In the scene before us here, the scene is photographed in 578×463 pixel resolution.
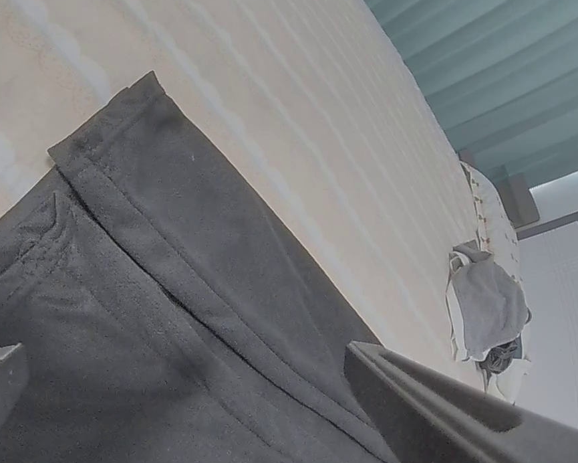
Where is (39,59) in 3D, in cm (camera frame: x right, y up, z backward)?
(-12.6, 8.9, -13.3)

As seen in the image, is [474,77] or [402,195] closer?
[402,195]

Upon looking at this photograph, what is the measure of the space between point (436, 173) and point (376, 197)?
0.507 meters

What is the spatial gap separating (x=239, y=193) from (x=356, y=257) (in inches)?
7.05

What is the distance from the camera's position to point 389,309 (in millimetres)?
406

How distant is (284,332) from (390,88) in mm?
712

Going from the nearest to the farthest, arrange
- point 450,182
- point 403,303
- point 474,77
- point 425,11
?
point 403,303
point 450,182
point 425,11
point 474,77

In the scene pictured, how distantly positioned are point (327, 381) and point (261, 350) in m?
0.081

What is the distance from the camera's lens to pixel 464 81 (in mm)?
1518

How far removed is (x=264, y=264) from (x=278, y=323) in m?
0.040

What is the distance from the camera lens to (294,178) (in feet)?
0.995

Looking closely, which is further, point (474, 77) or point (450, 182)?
point (474, 77)

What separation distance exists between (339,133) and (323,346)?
0.255 m

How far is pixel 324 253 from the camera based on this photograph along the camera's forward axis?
0.313m

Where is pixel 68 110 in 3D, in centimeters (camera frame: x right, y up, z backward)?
(-11.0, 6.1, -14.4)

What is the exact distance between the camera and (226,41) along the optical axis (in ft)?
0.917

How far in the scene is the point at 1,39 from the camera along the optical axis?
116 millimetres

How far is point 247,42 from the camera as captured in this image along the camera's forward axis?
30.7cm

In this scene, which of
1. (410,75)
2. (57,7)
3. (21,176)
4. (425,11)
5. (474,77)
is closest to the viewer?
(21,176)

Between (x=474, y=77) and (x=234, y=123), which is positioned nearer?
(x=234, y=123)

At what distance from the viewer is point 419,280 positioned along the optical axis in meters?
0.528

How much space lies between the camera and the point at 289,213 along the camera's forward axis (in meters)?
0.283

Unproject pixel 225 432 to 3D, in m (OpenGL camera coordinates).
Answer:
(-0.028, -0.109, -0.175)
